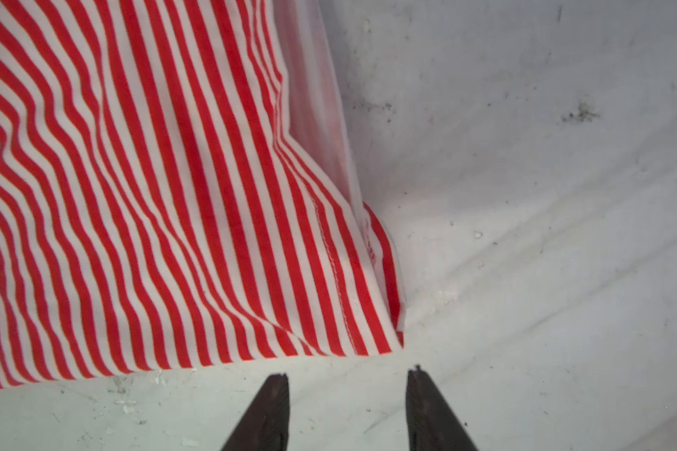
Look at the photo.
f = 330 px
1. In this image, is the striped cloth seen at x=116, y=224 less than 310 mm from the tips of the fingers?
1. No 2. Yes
2
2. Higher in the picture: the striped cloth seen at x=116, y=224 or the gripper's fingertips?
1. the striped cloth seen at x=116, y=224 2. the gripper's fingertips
1
